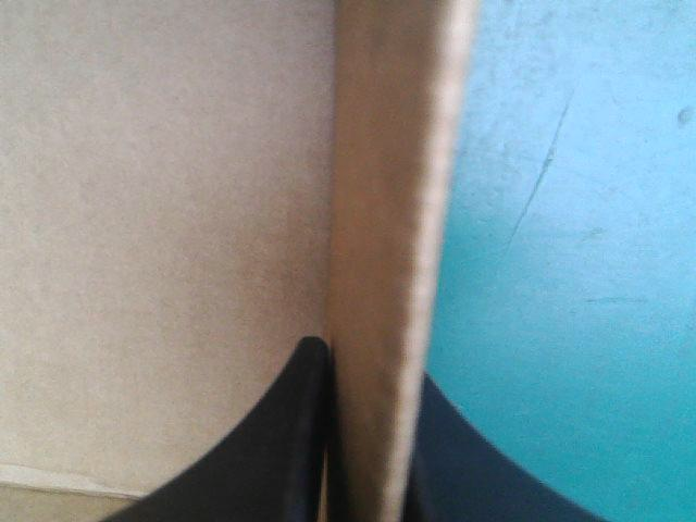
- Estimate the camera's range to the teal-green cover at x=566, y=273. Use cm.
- About 15.8 centimetres
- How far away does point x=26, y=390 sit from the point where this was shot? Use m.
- About 0.173 metres
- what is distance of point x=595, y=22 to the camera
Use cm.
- About 14.1 centimetres
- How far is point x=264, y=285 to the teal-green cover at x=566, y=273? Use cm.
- About 8.8 centimetres
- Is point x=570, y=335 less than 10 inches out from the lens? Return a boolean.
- True
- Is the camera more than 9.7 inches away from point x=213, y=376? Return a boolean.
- False
